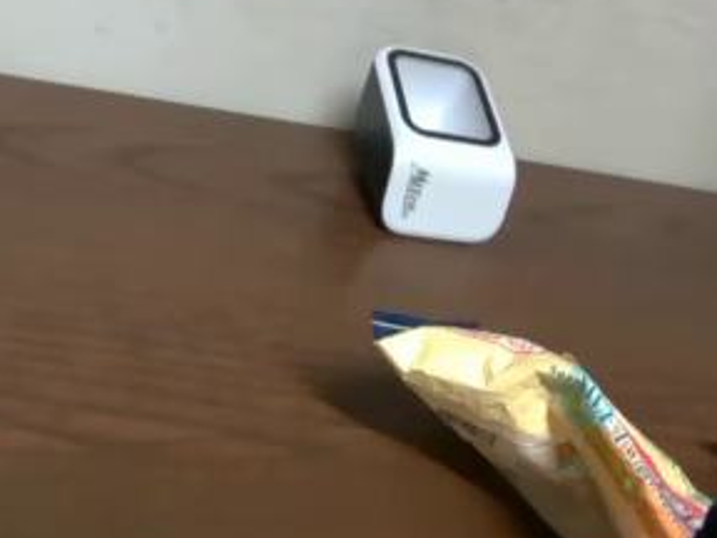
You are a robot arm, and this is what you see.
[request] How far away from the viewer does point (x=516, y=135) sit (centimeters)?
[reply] 69.0
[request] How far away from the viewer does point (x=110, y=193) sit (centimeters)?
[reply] 46.8
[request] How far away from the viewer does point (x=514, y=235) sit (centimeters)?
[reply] 58.2
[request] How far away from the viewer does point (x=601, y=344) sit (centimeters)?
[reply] 49.4
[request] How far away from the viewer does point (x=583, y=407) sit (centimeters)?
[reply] 28.5
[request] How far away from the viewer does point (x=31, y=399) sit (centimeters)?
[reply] 32.0
